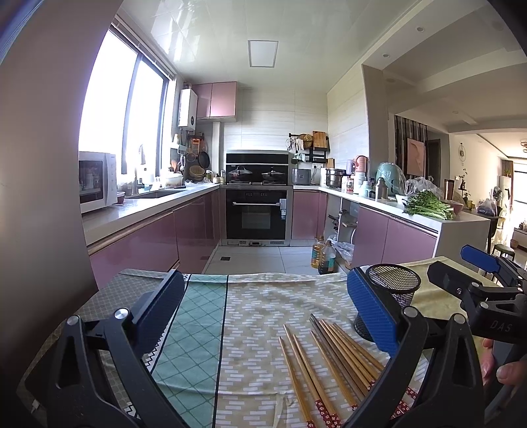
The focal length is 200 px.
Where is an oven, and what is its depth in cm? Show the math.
Position in the image: (259, 213)
Opposite edges: (224, 214), (291, 216)
Size in the image = √((291 − 224)² + (216 − 214)²) = 67 px
True size ≈ 80.3 cm
Depth = focal length × true size / size in the image = 200 × 80.3 / 67 = 239.7 cm
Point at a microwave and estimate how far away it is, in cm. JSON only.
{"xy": [97, 168], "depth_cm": 60.3}
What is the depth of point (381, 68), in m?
1.470
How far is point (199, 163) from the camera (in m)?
2.628
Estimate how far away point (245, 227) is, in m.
2.443
